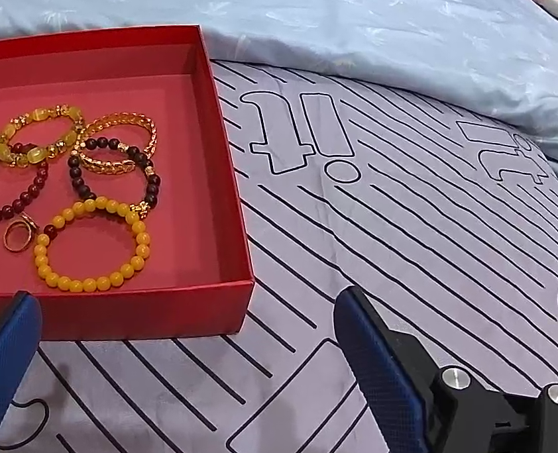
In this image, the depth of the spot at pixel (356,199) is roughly 0.272 meters.
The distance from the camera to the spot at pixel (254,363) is 0.193 meters.
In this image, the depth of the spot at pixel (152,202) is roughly 0.234 meters.
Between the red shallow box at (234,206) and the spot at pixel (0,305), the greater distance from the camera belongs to the red shallow box at (234,206).
